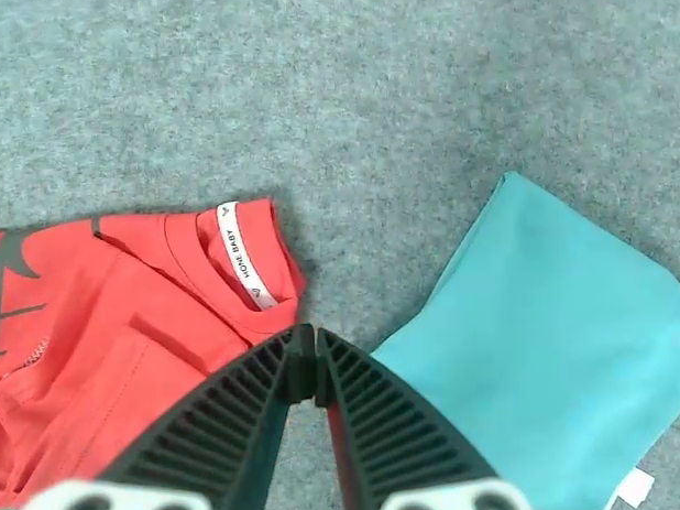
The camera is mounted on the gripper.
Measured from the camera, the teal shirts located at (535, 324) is two hundred fifty millimetres away.
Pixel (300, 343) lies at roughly one hundred twenty-four millimetres from the camera.
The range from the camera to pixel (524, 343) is two hundred forty-nine millimetres.
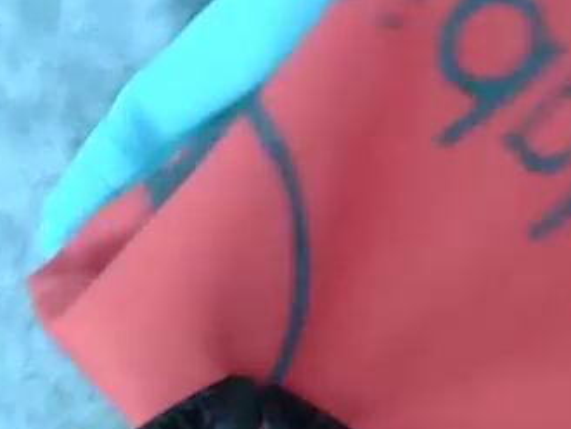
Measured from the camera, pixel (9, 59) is one hundred forty-eight millimetres away.
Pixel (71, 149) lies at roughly one hundred fifty-six millimetres from the camera.
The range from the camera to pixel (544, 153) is one hundred twenty-seven millimetres.
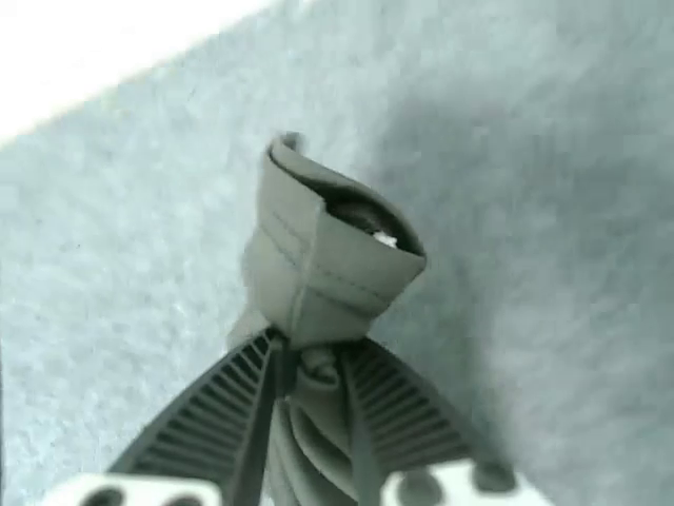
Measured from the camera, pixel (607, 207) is two hundred twenty millimetres away.
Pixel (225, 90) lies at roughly three hundred twenty-four millimetres from the camera.
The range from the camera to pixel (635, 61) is two hundred twenty-three millimetres.
